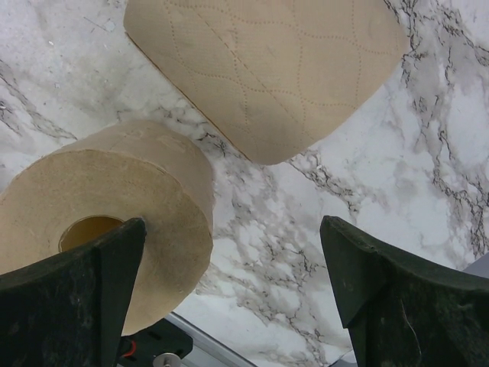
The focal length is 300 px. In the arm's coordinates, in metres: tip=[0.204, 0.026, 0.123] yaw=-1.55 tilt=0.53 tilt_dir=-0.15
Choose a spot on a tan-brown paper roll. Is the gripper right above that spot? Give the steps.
Tan-brown paper roll: at (138, 168)
Where the gripper would land: (222, 159)
Offset right in the picture ≈ -0.042 m
Offset up in the picture ≈ 0.028 m (measured in the arm's xy plane; from this camera angle, the point appears below the landing spot)
Picture right, in the arm's axes = (cos(yaw), sin(yaw)) = (cos(-1.55), sin(-1.55)) = (0.021, -1.000)
Picture up, in the arm's axes = (-sin(yaw), cos(yaw)) = (1.000, 0.021)
Move = offset right * picture right + offset up * picture up = -0.042 * (0.021, -1.000) + 0.028 * (1.000, 0.021) = (0.027, 0.043) m
Goal = tip + move = (0.204, 0.026) + (0.027, 0.043) = (0.231, 0.069) m
Distance to move = sqrt(0.027^2 + 0.043^2) = 0.051 m
Lined up (within 0.02 m)? 0.051 >= 0.02, so no
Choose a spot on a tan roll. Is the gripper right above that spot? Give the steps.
Tan roll: at (276, 70)
Where the gripper would land: (222, 159)
Offset right in the picture ≈ 0.021 m
Offset up in the picture ≈ 0.071 m
Picture right, in the arm's axes = (cos(yaw), sin(yaw)) = (cos(-1.55), sin(-1.55)) = (0.021, -1.000)
Picture up, in the arm's axes = (-sin(yaw), cos(yaw)) = (1.000, 0.021)
Move = offset right * picture right + offset up * picture up = 0.021 * (0.021, -1.000) + 0.071 * (1.000, 0.021) = (0.071, -0.020) m
Goal = tip + move = (0.204, 0.026) + (0.071, -0.020) = (0.275, 0.006) m
Distance to move = sqrt(0.071^2 + (-0.020)^2) = 0.074 m
Lined up (within 0.02 m)? 0.074 >= 0.02, so no
